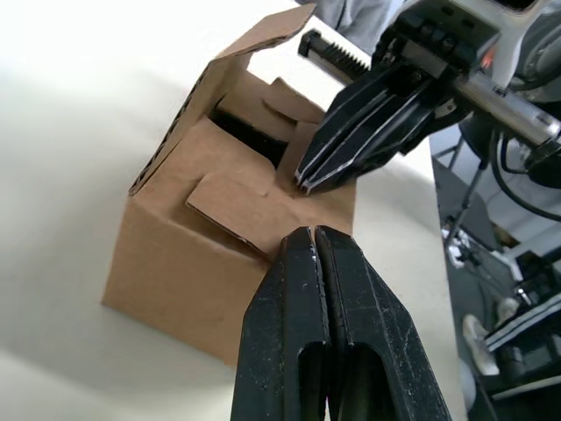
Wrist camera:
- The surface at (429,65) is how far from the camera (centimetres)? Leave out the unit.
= 13.9
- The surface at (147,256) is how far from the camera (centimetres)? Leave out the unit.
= 10.1
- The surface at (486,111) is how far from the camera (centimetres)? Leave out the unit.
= 13.9
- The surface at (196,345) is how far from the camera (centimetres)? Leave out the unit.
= 13.0
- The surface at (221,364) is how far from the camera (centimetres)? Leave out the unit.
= 13.4
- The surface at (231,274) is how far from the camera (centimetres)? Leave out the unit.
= 9.8
